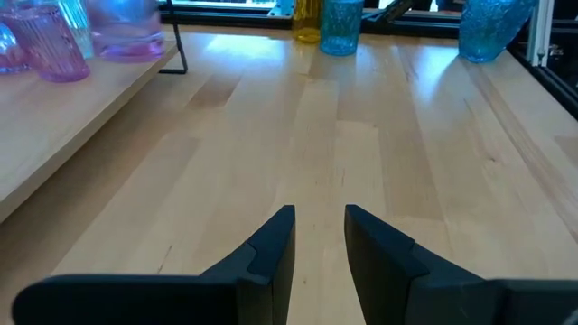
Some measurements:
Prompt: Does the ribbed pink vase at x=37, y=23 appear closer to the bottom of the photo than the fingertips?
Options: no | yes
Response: no

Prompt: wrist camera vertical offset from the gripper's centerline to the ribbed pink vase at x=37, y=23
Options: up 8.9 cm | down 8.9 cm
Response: up 8.9 cm

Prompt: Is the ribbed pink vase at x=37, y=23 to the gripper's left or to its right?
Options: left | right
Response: left

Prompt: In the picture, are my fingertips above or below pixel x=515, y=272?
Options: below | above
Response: above

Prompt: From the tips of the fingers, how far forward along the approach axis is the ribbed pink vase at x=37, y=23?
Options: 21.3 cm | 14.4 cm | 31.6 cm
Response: 21.3 cm

